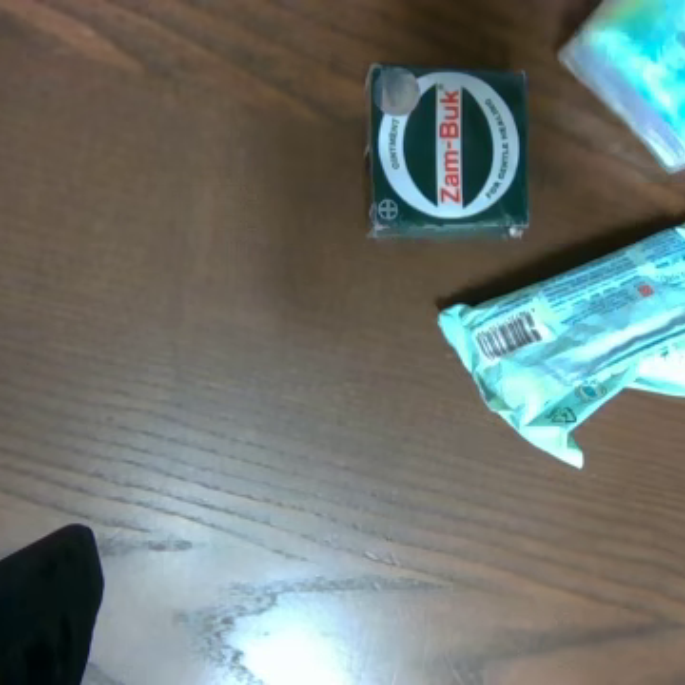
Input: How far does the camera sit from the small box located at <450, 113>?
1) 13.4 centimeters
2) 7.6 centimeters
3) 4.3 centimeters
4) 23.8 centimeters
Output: 4
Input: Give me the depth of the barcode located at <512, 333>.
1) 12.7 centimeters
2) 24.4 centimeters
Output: 2
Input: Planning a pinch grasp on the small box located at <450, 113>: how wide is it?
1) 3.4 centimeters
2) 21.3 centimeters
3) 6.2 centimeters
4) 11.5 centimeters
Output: 3
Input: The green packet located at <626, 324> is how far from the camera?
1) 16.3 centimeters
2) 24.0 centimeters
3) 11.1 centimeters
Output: 2
